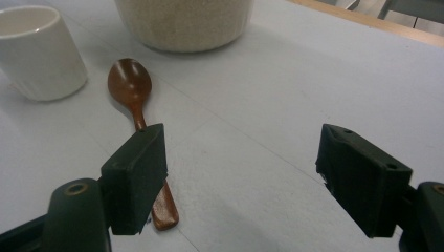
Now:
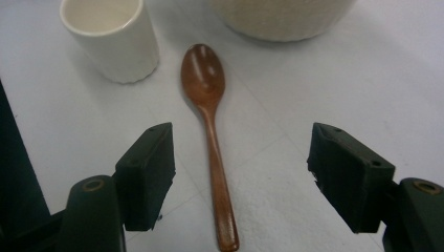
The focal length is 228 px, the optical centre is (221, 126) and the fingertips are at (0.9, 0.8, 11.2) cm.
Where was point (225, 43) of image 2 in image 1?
[150, 61]
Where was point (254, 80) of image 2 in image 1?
[180, 81]
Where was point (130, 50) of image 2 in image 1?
[49, 58]
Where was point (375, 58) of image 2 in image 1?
[282, 53]
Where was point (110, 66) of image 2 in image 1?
[30, 79]
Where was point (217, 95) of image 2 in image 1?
[144, 94]
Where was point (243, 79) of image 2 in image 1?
[170, 82]
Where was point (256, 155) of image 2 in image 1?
[188, 136]
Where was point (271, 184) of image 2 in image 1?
[208, 157]
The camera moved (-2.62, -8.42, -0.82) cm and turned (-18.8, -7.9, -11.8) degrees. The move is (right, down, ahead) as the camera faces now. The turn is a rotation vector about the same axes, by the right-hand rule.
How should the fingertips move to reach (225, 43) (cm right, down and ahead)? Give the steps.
Same point in image 1: (150, 61)
Lens distortion: small
Corrected for the turn = (150, 61) rotated by (18.8, 7.9, 11.8) degrees = (199, -40)
Disparity in y = -40 - 43 = -83 px
Pixels from centre = -40 - 126 = -166 px
Depth = (focal length * move down - pixels from centre * move ahead) / disparity = (228 * (-8.42) - (-166) * (-0.82)) / (-83) = (-1919.76 - 136.12) / (-83) = -2055.88 / (-83) = 24.8 cm
Right of the camera = (x - centre x) * depth / focal length = (225 - 221) * 24.8 / 228 = 0.4 cm
Down from the camera = (y - centre y) * depth / focal length = (43 - 126) * 24.8 / 228 = -9.0 cm
From the fingertips = (right, down, depth) - fingertips = (0.4, -9.0, 24.8) - (0.9, 0.8, 11.2) = (-0.5, -9.8, 13.6) cm
Between the fingers? no
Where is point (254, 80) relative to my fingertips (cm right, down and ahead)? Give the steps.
Same point in image 1: (180, 81)
Lens distortion: small
Corrected for the turn = (180, 81) rotated by (18.8, 7.9, 11.8) degrees = (228, -9)
Disparity in y = -9 - 80 = -89 px
Pixels from centre = -9 - 126 = -135 px
Depth = (focal length * move down - pixels from centre * move ahead) / disparity = (228 * (-8.42) - (-135) * (-0.82)) / (-89) = (-1919.76 - 110.7) / (-89) = -2030.46 / (-89) = 22.8 cm
Right of the camera = (x - centre x) * depth / focal length = (254 - 221) * 22.8 / 228 = 3.3 cm
Down from the camera = (y - centre y) * depth / focal length = (80 - 126) * 22.8 / 228 = -4.6 cm
From the fingertips = (right, down, depth) - fingertips = (3.3, -4.6, 22.8) - (0.9, 0.8, 11.2) = (2.4, -5.4, 11.6) cm
Between the fingers? no
